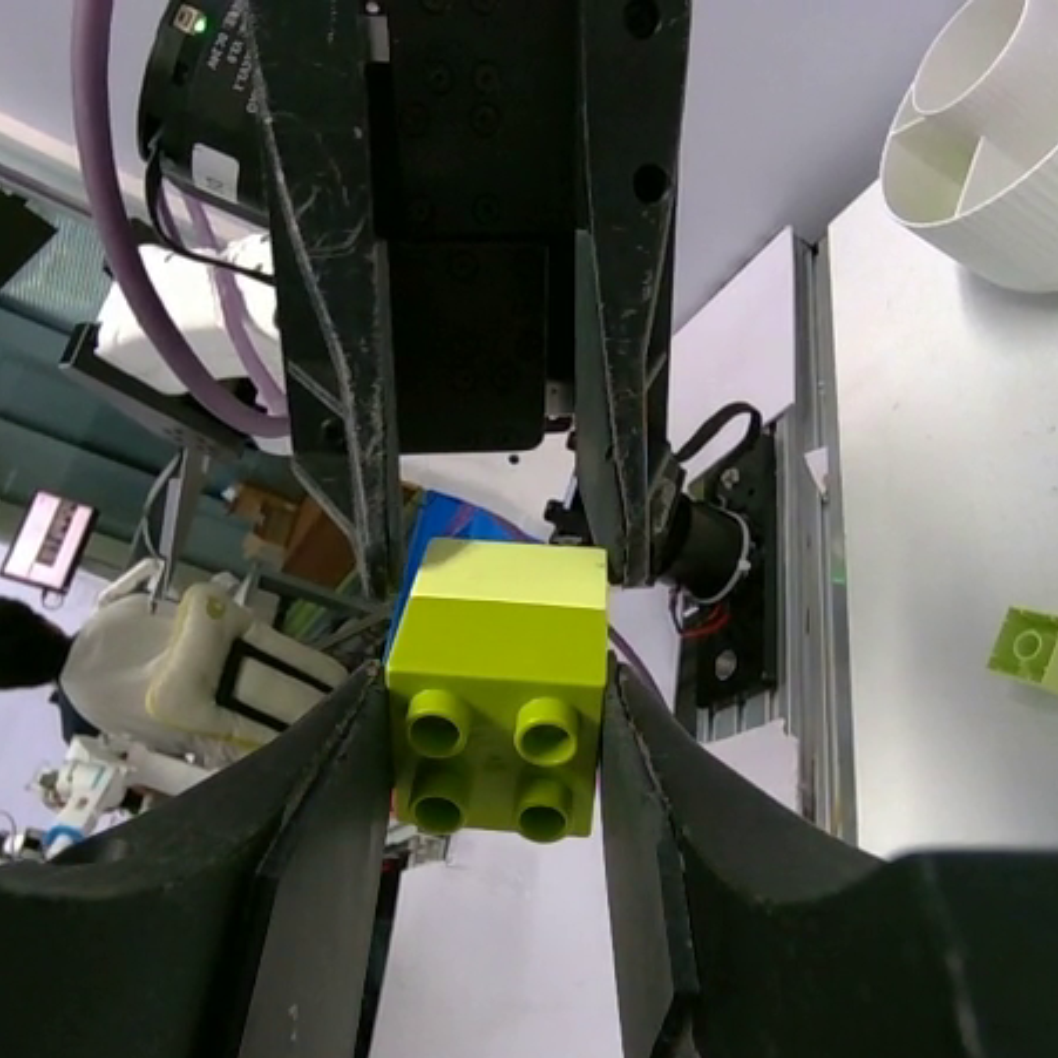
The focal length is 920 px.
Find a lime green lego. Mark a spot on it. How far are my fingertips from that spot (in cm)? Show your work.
Where the fingertips would meet: pixel (501, 679), depth: about 14.9 cm
Lime green lego: pixel (500, 643), depth: about 13.6 cm
Ahead = object depth - fingertip depth = 13.6 - 14.9 = -1.3 cm
Right of the fingertips: about 0.0 cm
Down from the fingertips: about -0.7 cm
Total distance = sqrt(ahead^2 + right^2 + down^2) = sqrt((-1.3)^2 + 0.0^2 + (-0.7)^2) = 1.5 cm
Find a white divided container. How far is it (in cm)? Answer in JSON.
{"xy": [995, 130], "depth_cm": 41.3}
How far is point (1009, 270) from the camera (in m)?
0.441
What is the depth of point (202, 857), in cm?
7.0
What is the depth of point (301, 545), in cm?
412.7
